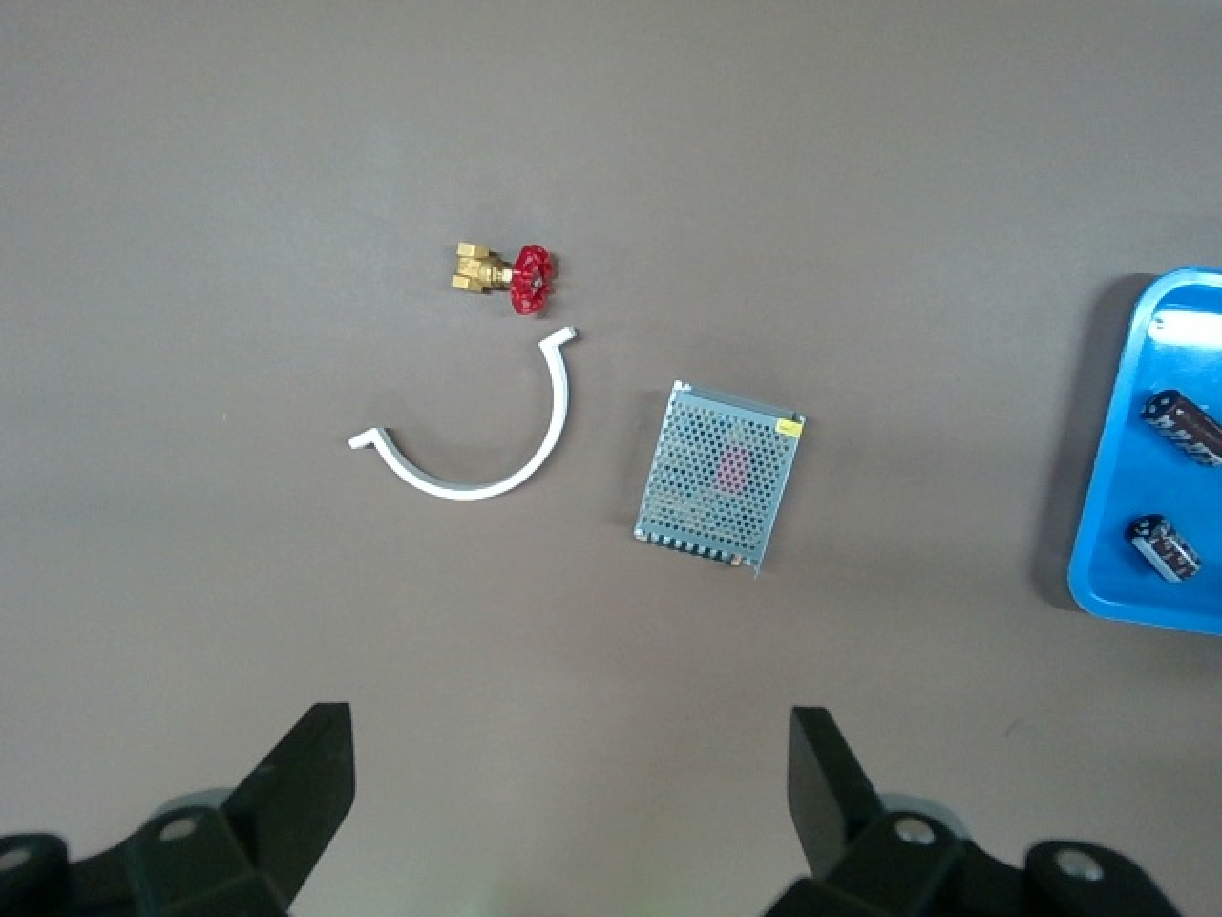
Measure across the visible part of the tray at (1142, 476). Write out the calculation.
Actual span ≈ 24.9 cm
Edge pixels: (1145, 293), (1145, 623)
Span in the image = 623 - 293 = 330 px
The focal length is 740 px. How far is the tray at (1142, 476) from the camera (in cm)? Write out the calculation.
Distance = focal length × actual span / span in the image = 740 × 24.9 / 330 = 55.8 cm
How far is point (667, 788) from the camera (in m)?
0.642
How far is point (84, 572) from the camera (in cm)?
63.9
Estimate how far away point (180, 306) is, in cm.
59.6
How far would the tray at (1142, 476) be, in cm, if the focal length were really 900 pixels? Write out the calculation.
Distance = focal length × actual span / span in the image = 900 × 24.9 / 330 = 67.9 cm
